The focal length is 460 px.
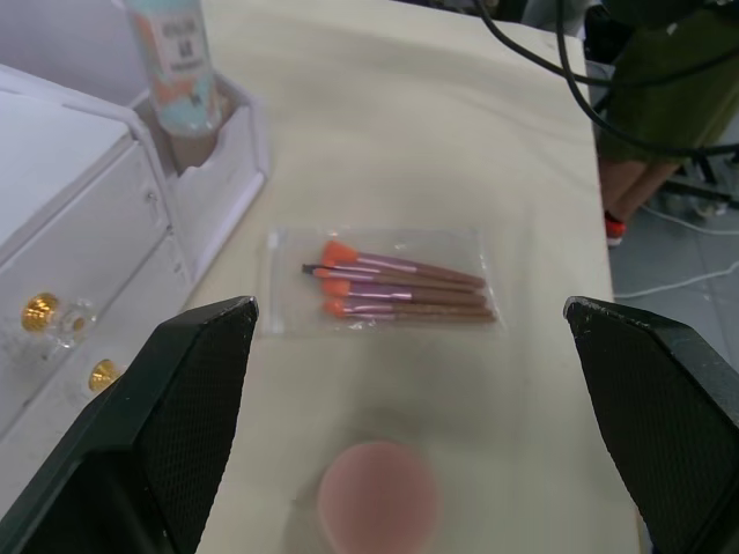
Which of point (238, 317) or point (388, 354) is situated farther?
point (388, 354)

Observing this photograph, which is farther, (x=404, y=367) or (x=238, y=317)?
(x=404, y=367)

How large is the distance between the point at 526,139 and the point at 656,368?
40.6 centimetres

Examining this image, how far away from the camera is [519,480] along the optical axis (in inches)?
8.90

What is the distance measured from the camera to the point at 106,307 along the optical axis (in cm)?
18.8

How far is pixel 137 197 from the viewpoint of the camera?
0.19 meters

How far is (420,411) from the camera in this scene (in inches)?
9.80

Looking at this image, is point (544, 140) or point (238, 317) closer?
point (238, 317)

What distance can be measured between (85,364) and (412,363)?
164mm

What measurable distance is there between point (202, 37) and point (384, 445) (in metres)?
0.24

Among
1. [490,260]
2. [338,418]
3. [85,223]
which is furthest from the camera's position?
[490,260]

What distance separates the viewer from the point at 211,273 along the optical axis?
29.8 cm

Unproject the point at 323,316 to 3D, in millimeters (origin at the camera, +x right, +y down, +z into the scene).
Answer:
(-29, 24, 286)

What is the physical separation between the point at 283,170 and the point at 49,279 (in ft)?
0.78

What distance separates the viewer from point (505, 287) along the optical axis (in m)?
0.31

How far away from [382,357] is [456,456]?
6.8 centimetres

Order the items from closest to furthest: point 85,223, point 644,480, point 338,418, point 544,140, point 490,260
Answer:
point 644,480 < point 85,223 < point 338,418 < point 490,260 < point 544,140

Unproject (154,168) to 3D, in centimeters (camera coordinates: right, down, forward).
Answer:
(-9.5, -4.8, 20.0)

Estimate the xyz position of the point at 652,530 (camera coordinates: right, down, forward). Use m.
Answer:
(0.044, 0.039, 0.070)

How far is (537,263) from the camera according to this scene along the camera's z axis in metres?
0.33

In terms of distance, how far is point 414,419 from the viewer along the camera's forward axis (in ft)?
0.81

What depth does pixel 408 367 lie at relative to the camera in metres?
0.27

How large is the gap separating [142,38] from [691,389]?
0.876 feet
